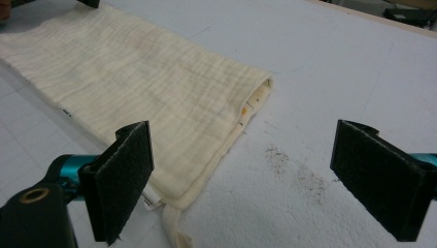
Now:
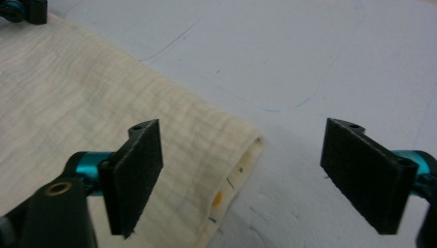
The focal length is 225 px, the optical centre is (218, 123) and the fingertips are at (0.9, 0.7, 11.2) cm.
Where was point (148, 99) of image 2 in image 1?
[192, 56]
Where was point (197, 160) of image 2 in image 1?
[230, 88]
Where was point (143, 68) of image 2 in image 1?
[186, 40]
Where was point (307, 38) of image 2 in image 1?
[297, 36]
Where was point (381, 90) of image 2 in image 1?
[349, 66]
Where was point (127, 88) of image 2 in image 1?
[175, 49]
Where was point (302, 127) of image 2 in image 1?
[297, 82]
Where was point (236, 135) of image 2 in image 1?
[257, 73]
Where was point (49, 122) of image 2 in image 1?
[115, 68]
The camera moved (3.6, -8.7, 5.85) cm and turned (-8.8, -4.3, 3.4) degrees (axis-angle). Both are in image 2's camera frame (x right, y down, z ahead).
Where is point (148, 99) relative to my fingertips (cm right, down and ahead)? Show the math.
Same point in image 1: (192, 56)
Lens distortion: small
With the camera's turn undone = (192, 56) rotated by (8.8, 4.3, -3.4) degrees = (203, 18)
Disparity in y = 18 - 99 = -81 px
Pixels from centre = 18 - 123 = -105 px
Depth = (focal length * move down - pixels from centre * move ahead) / disparity = (225 * (-8.7) - (-105) * 5.85) / (-81) = (-1957.5 - (-614.25)) / (-81) = -1343.25 / (-81) = 16.6 cm
Right of the camera = (x - centre x) * depth / focal length = (148 - 218) * 16.6 / 225 = -5.2 cm
Down from the camera = (y - centre y) * depth / focal length = (99 - 123) * 16.6 / 225 = -1.8 cm
From the fingertips = (right, down, depth) - fingertips = (-5.2, -1.8, 16.6) - (0.9, 0.7, 11.2) = (-6.1, -2.5, 5.4) cm
Between the fingers? no
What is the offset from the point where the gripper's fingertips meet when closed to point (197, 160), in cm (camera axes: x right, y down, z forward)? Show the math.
Same point in image 1: (230, 88)
Lens distortion: small
With the camera's turn undone = (230, 88) rotated by (8.8, 4.3, -3.4) degrees = (245, 50)
Disparity in y = 50 - 160 = -110 px
Pixels from centre = 50 - 123 = -73 px
Depth = (focal length * move down - pixels from centre * move ahead) / disparity = (225 * (-8.7) - (-73) * 5.85) / (-110) = (-1957.5 - (-427.05)) / (-110) = -1530.45 / (-110) = 13.9 cm
Right of the camera = (x - centre x) * depth / focal length = (197 - 218) * 13.9 / 225 = -1.3 cm
Down from the camera = (y - centre y) * depth / focal length = (160 - 123) * 13.9 / 225 = 2.3 cm
From the fingertips = (right, down, depth) - fingertips = (-1.3, 2.3, 13.9) - (0.9, 0.7, 11.2) = (-2.2, 1.6, 2.7) cm
Between the fingers? no
